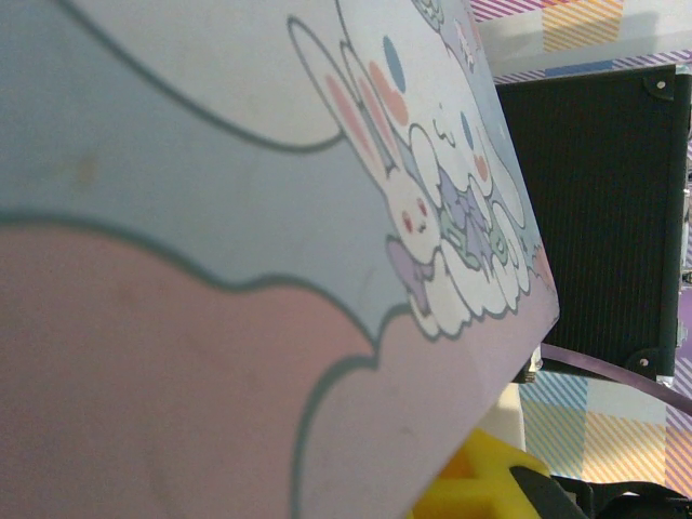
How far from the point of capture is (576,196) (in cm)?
41.5

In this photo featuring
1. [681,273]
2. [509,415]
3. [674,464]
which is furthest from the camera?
[674,464]

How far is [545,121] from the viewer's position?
43.5 centimetres

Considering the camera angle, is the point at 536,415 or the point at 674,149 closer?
the point at 674,149

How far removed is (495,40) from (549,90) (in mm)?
197

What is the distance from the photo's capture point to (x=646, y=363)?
14.76 inches

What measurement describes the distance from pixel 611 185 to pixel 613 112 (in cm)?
7.2

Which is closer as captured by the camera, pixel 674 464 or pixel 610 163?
pixel 610 163

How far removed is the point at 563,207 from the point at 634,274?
0.088 metres

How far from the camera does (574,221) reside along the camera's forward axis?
41.4 centimetres

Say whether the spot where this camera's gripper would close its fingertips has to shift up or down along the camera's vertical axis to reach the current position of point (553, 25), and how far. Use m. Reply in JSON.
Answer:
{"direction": "up", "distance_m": 0.341}

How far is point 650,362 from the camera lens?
1.229 ft

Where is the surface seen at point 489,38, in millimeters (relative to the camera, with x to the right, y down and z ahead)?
(207, -309, 584)

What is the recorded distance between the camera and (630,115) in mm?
400

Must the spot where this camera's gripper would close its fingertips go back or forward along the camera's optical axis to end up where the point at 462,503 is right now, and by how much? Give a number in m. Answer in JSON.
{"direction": "back", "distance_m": 0.035}

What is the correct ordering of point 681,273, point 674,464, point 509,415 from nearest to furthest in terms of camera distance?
1. point 509,415
2. point 681,273
3. point 674,464

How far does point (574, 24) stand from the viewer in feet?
1.764

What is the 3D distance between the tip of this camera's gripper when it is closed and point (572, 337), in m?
0.386

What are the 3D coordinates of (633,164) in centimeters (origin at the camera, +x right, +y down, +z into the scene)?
(27.6, -9.0, 39.5)

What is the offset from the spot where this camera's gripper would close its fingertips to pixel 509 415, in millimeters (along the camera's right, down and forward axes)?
(77, 36, 101)

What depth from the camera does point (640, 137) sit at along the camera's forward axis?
0.395m

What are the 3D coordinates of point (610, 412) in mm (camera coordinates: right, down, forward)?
(363, 203, 563)

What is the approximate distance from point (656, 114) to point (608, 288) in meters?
0.168

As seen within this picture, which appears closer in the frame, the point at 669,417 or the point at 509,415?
the point at 509,415

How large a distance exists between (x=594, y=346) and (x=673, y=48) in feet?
1.460

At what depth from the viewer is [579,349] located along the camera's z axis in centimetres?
40.2

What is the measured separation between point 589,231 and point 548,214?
0.041m
